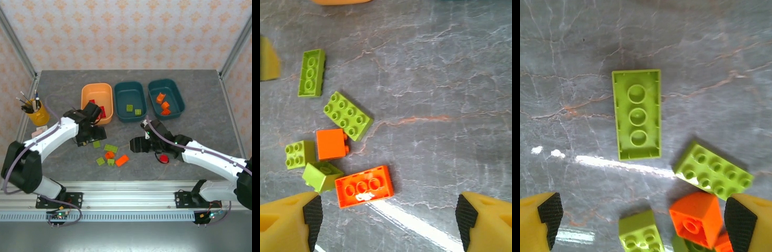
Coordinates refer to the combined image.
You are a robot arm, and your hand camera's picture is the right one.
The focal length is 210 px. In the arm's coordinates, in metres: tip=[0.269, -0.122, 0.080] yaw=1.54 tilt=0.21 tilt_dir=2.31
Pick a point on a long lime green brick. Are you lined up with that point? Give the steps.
Long lime green brick: pixel (636, 114)
Where the gripper would land: (631, 148)
Gap right in the image: about 0.005 m
Gap up in the image: about 0.025 m
Image right, in the arm's axes = (cos(yaw), sin(yaw)) = (cos(1.54), sin(1.54)) = (0.031, 1.000)
Image up, in the arm's axes = (-sin(yaw), cos(yaw)) = (-1.000, 0.031)
Move = gap right * image right + gap up * image up = 0.005 * (0.031, 1.000) + 0.025 * (-1.000, 0.031) = (-0.025, 0.006) m
New position = tip + move = (0.269, -0.122) + (-0.025, 0.006) = (0.244, -0.116) m
Distance to move = sqrt((-0.025)^2 + 0.006^2) = 0.026 m
Lined up (within 0.02 m)? 0.026 >= 0.02, so no
